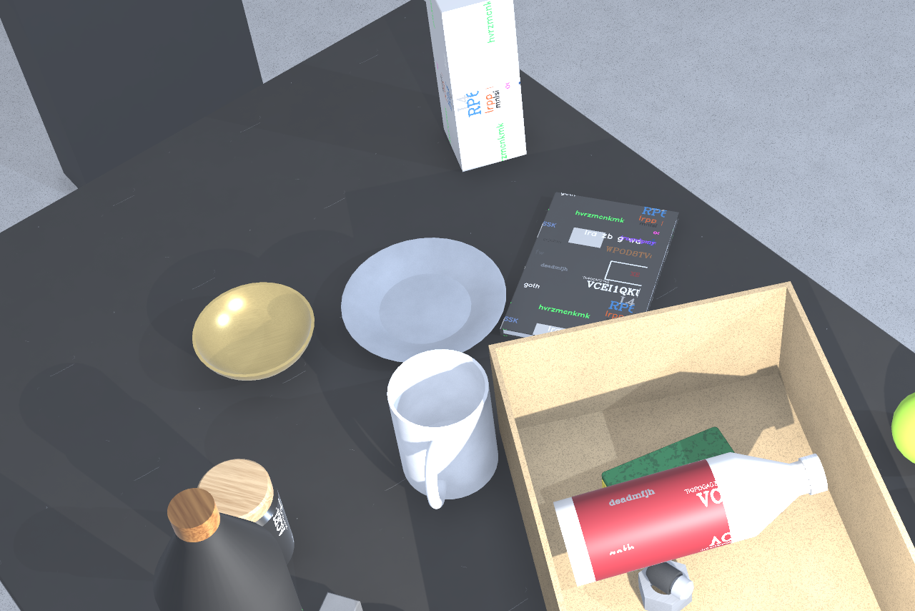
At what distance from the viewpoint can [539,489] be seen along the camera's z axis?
1.285 m

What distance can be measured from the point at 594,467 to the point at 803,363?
0.199 metres

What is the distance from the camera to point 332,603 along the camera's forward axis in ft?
3.945

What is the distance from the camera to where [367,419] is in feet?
4.453

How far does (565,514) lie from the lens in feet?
3.783

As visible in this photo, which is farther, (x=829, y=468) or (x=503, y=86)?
(x=503, y=86)

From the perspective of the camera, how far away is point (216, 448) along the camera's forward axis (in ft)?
4.439

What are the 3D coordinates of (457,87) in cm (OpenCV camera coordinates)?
(0.0, -21.4, 147.2)

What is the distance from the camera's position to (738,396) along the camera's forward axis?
1.329m

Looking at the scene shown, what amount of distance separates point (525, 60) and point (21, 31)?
1.030 metres

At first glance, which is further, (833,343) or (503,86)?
(503,86)

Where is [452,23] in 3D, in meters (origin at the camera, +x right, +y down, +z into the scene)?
(-0.004, -0.266, 1.415)

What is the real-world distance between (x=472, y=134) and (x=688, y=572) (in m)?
0.525

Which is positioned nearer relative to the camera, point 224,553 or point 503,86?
point 224,553

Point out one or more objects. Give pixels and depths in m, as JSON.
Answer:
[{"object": "bottle", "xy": [680, 511], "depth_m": 1.140}, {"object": "mug", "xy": [440, 403], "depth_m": 1.323}]

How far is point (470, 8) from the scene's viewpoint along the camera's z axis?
1.408m

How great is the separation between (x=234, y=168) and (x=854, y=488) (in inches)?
29.48

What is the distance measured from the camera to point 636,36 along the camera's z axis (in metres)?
3.139
